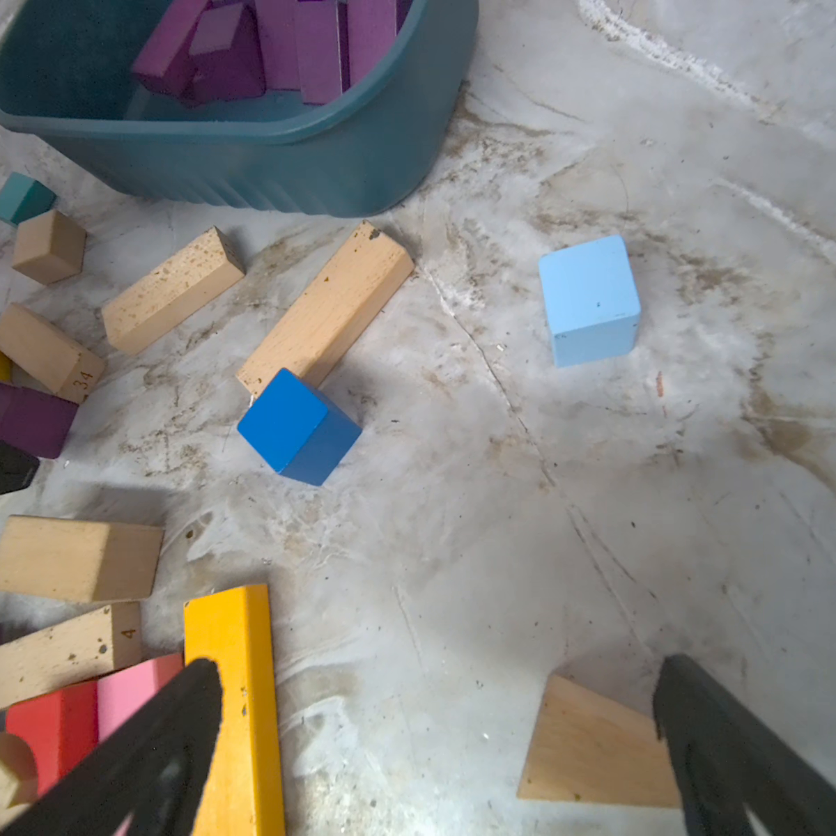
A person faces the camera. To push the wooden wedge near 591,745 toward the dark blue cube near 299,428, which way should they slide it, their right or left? Right
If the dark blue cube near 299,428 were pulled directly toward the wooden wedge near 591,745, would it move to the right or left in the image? Right
